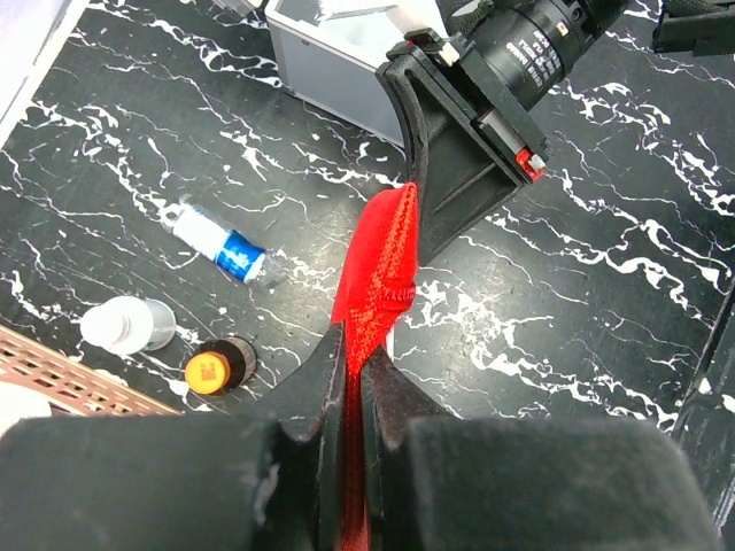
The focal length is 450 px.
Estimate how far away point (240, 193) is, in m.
0.430
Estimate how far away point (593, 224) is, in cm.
45.1
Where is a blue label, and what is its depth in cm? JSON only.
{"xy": [238, 253], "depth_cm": 39.8}
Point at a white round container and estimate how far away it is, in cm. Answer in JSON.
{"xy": [126, 326], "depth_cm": 32.8}
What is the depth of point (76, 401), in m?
0.336
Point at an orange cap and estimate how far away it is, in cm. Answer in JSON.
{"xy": [208, 370], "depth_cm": 32.1}
